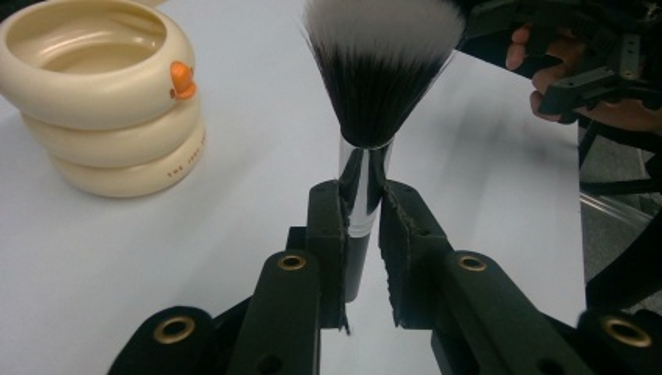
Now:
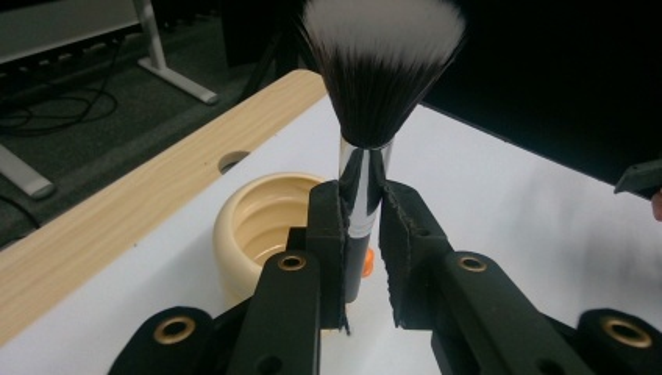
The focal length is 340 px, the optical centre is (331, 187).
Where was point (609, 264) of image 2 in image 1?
[481, 130]
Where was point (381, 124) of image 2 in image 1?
on the gripper
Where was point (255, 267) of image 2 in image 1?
[25, 69]
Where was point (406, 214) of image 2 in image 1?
on the gripper
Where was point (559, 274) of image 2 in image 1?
[432, 137]
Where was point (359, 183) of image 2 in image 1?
moved
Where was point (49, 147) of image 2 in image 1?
out of view
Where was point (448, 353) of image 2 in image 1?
on the gripper
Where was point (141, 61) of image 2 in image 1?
out of view
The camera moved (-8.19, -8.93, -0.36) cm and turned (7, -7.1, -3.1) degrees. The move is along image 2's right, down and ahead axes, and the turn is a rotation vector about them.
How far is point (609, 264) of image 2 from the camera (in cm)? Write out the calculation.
In image 1: (481, 130)
Lens distortion: small
Without the rotation = (481, 130) rotated by (-7, 7.1, 3.1) degrees = (534, 180)
Parallax in y = 180 − 264 = -84 px
Pixels from centre = 180 − 187 = -7 px
Depth = (focal length × move down − pixels from centre × move ahead) ÷ parallax = (340 × (-8.93) − (-7) × (-0.36)) ÷ (-84) = (-3036.2 − 2.52) ÷ (-84) = -3038.72 ÷ (-84) = 36.2 cm
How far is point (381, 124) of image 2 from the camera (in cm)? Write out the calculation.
In image 1: it moves with the camera, so can't triangulate
Depth by eye ≈ 8.2 cm
